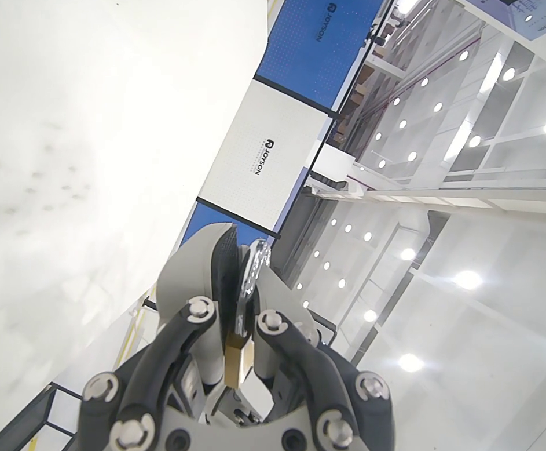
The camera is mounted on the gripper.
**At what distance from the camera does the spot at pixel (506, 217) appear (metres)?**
4.137 metres

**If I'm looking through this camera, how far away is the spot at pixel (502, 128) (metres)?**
4.428 metres

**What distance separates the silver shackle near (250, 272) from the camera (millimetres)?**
113 millimetres

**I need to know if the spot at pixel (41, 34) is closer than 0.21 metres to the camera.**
yes

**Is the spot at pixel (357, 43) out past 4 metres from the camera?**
no

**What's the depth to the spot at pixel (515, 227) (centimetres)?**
400.6 centimetres

